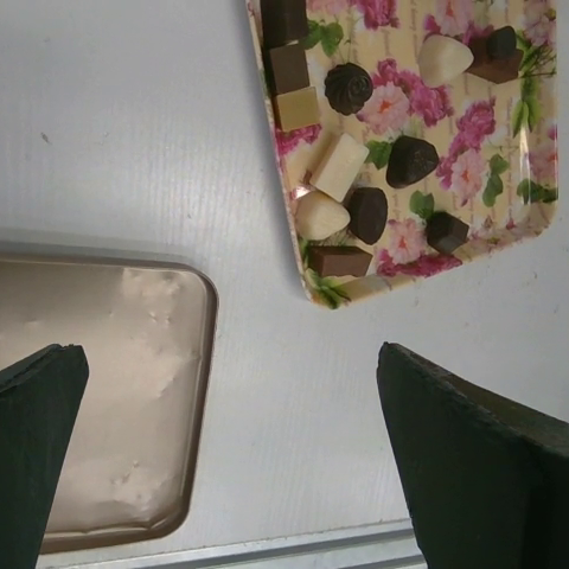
Query: Quick check: width of the dark chocolate at x=349, y=80, in m? A rough figure will do. Format: JSON
Result: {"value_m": 0.03}
Query: Could you tell me how far apart the dark chocolate at x=349, y=80 and the small square at x=296, y=106 really are, in m? A rough figure will do. Format: JSON
Result: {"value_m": 0.04}
